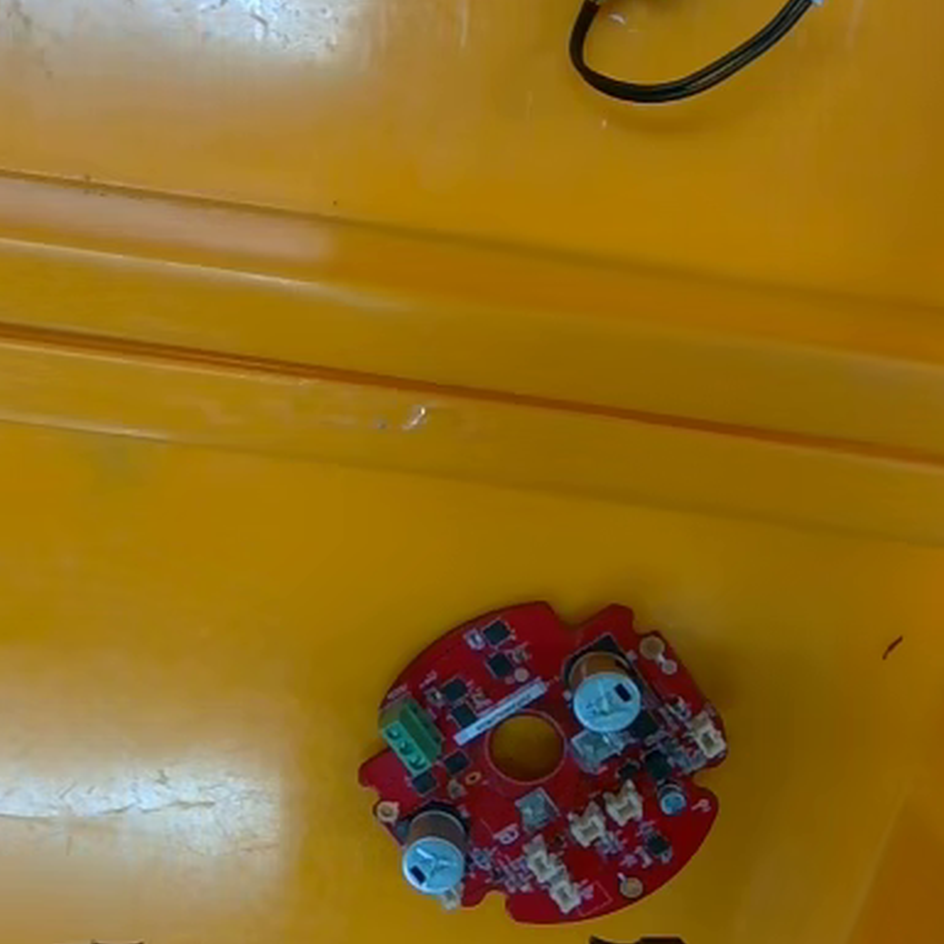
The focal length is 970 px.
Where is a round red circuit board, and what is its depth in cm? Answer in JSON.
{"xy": [496, 741], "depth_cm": 25.8}
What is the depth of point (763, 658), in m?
0.253
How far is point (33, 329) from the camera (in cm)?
16.4
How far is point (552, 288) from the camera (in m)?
0.188
